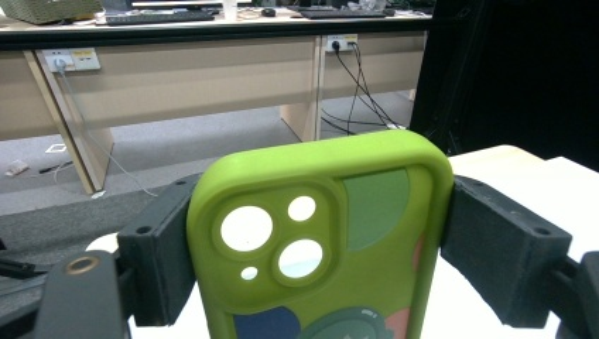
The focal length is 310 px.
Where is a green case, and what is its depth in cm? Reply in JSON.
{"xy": [317, 215], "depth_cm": 8.1}
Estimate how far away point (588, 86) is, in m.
0.96
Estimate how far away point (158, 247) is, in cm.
6.6
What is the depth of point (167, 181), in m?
1.63
